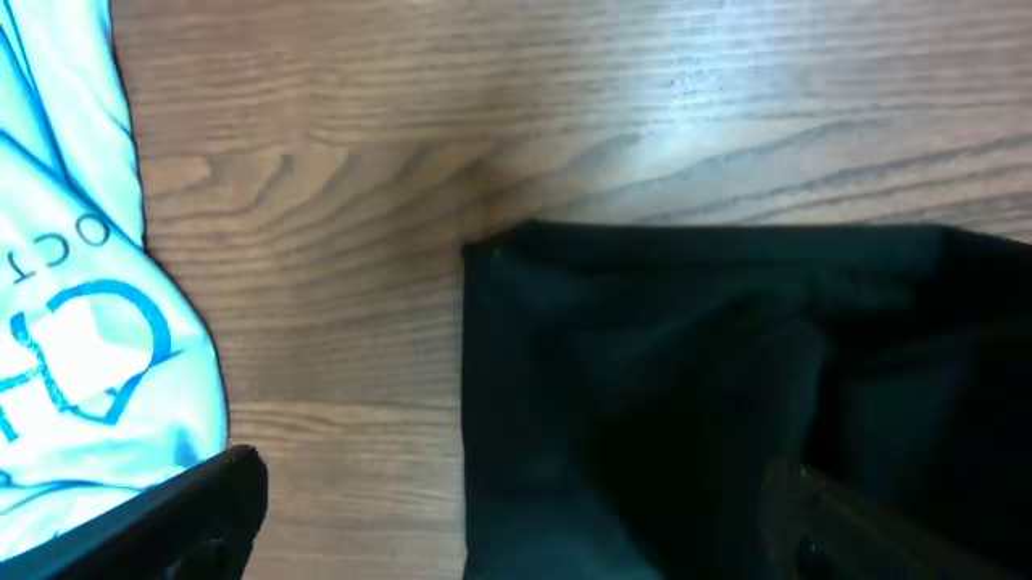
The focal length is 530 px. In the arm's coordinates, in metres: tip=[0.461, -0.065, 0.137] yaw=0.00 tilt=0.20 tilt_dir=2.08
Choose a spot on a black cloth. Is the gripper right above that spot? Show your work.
Black cloth: pixel (686, 352)
Going straight down, the gripper lands at: (547, 279)
Gap right in the picture: about 0.063 m
Gap up in the picture: about -0.033 m
Picture right, in the arm's axes = (cos(yaw), sin(yaw)) = (cos(0.00), sin(0.00)) = (1.000, 0.000)
Picture up, in the arm's axes = (-sin(yaw), cos(yaw)) = (0.000, 1.000)
Move = gap right * picture right + gap up * picture up = 0.063 * (1.000, 0.000) + (-0.033) * (0.000, 1.000) = (0.063, -0.033) m
Target = tip + move = (0.461, -0.065) + (0.063, -0.033) = (0.524, -0.098) m
Distance to move = sqrt(0.063^2 + (-0.033)^2) = 0.071 m
Lined up (within 0.02 m)? 0.071 >= 0.02, so no
